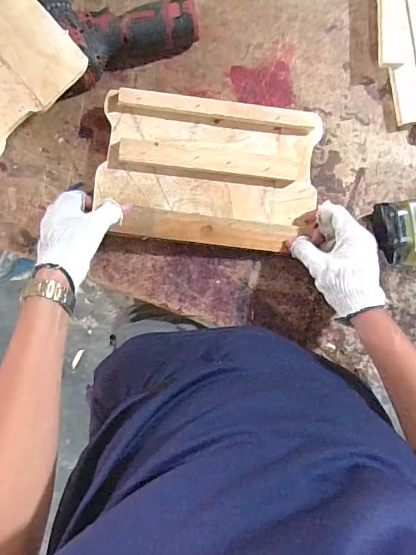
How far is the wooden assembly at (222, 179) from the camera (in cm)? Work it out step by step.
Edge pixels: (95, 170), (318, 198)
Physical span: about 28.8 cm
Span in the image = sqrt((318 - 95)^2 + (198 - 170)^2) = 225 px
Focal length: about 440 px
Distance = focal length * physical span / span in the image = 440 * 28.8 / 225 = 56.3 cm
